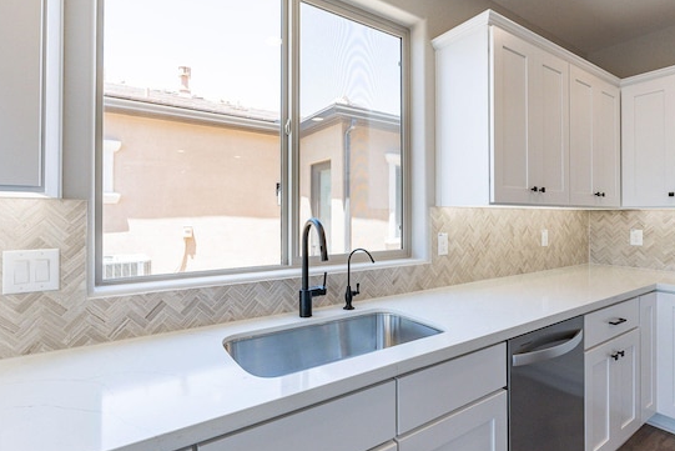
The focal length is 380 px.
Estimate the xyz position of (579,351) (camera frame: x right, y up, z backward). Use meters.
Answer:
(1.05, -0.54, -1.57)

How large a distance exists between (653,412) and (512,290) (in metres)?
1.17

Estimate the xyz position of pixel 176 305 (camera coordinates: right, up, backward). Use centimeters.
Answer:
(-55, -28, -132)

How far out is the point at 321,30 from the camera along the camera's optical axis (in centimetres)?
183

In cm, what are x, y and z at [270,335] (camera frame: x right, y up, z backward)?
(-24, -39, -134)

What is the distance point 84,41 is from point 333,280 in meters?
1.20

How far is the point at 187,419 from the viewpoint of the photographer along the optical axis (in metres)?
0.73

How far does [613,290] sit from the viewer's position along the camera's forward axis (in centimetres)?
192

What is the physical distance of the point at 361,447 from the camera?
0.93 m

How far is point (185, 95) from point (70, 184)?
0.55m

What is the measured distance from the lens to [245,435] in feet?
2.53

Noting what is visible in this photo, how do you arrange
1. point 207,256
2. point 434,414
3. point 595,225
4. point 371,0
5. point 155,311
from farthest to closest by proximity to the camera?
1. point 595,225
2. point 371,0
3. point 207,256
4. point 155,311
5. point 434,414

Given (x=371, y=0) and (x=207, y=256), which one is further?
(x=371, y=0)

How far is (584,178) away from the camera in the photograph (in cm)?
227

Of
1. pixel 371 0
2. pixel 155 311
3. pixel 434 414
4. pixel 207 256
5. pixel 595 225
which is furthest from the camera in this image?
pixel 595 225

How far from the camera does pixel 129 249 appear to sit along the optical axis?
1.38 metres

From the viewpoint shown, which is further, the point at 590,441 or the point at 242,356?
the point at 590,441

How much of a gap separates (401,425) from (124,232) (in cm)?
112

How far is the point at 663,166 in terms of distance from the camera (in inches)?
94.5

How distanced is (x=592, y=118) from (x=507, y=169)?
3.33 ft

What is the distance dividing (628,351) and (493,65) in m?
1.62

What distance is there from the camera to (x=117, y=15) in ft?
4.56
